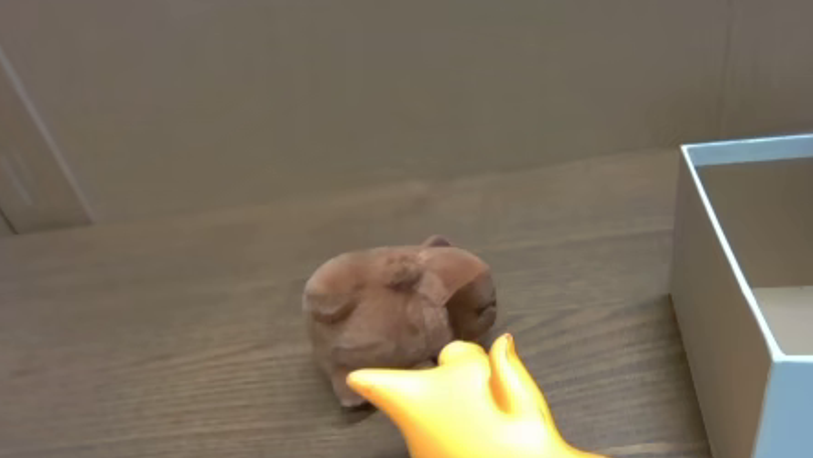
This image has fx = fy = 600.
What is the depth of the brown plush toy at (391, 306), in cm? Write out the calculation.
Real span ≈ 10.6 cm
Edges: (313, 350), (478, 258)
Span in pixels = √((478 − 313)² + (350 − 258)²) = 189 px
Depth = focal length × real span ÷ span in pixels = 600 × 10.6 ÷ 189 = 33.7 cm
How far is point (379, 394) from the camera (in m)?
0.272
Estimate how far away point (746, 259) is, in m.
0.369
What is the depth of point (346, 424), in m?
0.340
